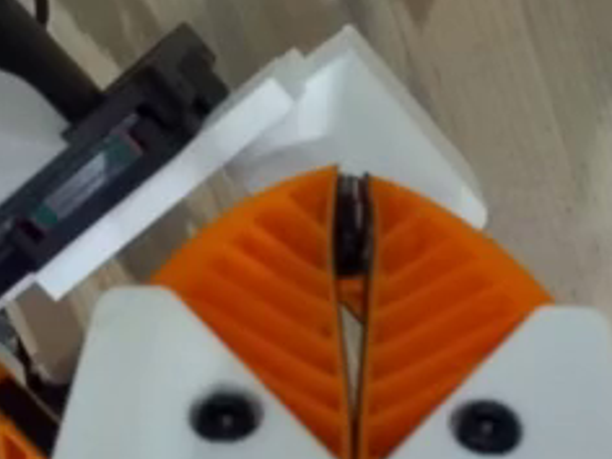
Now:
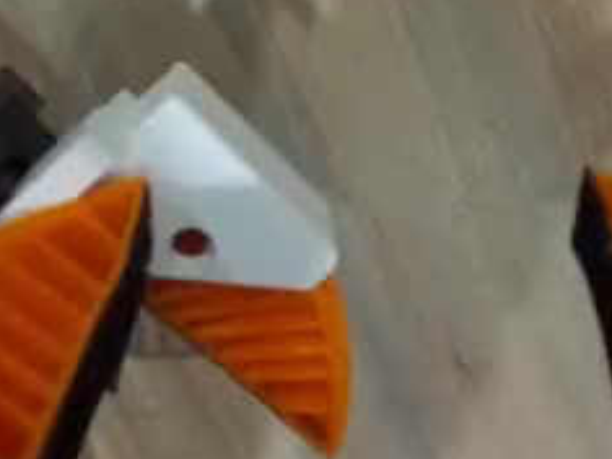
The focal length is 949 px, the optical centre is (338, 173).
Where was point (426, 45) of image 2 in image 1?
[546, 40]
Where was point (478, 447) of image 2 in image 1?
hidden
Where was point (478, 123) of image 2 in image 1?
[592, 118]
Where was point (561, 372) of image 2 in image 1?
out of view
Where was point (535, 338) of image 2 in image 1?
out of view
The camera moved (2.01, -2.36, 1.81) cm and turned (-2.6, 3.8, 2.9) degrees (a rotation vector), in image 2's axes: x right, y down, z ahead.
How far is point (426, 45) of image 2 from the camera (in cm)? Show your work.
Match in image 1: (546, 40)
Lens distortion: small
With the camera's turn undone = (546, 40) rotated by (2.6, -3.8, -2.9) degrees = (474, -11)
Parallax in y = -11 − 45 = -56 px
Pixels from centre = -11 − 173 = -184 px
Depth = (focal length × move down − pixels from centre × move ahead) ÷ parallax = (949 × (-2.36) − (-184) × 1.81) ÷ (-56) = (-2239.64 − (-333.04)) ÷ (-56) = -1906.6 ÷ (-56) = 34.0 cm
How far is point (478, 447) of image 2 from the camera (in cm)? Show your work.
Match in image 1: hidden, so can't triangulate
Depth by eye ≈ 40.5 cm
